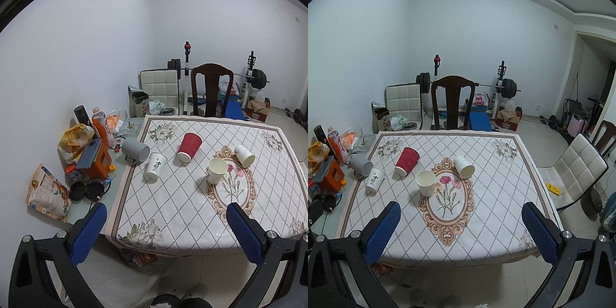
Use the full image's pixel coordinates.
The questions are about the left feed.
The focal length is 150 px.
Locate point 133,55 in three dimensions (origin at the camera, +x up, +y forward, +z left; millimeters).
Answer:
(954, 1168, 217)

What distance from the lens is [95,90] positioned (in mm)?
758

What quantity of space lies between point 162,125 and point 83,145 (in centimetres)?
44.6

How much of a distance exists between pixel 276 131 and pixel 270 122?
178.4cm

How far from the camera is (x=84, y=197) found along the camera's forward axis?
1.854ft

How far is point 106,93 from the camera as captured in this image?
87.2cm

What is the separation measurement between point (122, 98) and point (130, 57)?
0.444 meters

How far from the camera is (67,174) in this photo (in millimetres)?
595

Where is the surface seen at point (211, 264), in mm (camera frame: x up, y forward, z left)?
(-843, 806, -426)

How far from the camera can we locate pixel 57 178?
53.1 centimetres

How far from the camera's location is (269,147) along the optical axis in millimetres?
611

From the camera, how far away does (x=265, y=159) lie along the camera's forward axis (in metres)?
0.564

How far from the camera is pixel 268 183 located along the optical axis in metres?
0.477

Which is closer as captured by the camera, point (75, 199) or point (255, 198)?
point (255, 198)

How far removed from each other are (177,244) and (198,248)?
72 millimetres

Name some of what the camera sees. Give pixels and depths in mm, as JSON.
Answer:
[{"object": "cream cup", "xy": [216, 170], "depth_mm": 470}, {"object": "table", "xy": [176, 213], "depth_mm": 472}, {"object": "dark wooden chair", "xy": [211, 90], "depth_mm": 1236}, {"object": "red cup", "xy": [188, 147], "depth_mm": 592}, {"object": "grey mug", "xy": [135, 150], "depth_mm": 607}, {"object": "plain white cup", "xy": [244, 155], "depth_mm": 528}]

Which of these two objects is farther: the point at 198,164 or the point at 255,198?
the point at 198,164

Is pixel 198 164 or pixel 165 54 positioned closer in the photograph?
pixel 198 164
